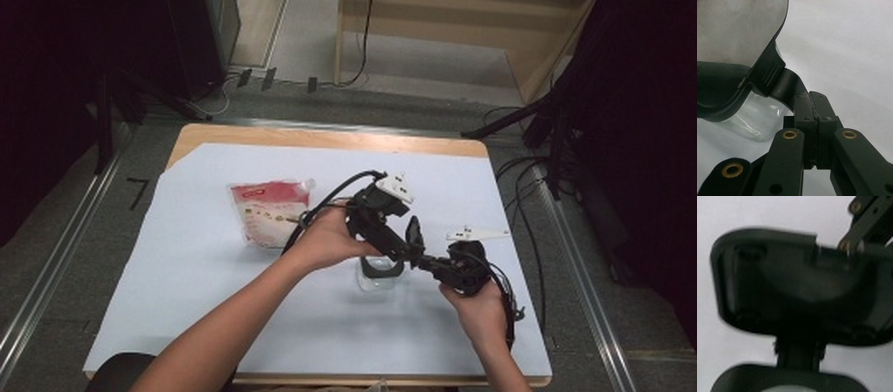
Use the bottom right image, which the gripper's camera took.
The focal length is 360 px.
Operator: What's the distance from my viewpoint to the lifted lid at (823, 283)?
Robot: around 11.3 centimetres
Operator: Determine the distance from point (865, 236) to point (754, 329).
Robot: around 7.8 centimetres
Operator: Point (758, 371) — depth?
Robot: around 15.9 centimetres
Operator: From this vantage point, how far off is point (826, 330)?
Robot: around 14.5 centimetres
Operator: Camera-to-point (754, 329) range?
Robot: around 15.0 centimetres
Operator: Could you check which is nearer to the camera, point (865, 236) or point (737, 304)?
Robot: point (737, 304)
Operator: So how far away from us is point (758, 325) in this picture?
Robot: around 14.7 centimetres
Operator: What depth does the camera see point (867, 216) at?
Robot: around 18.5 centimetres
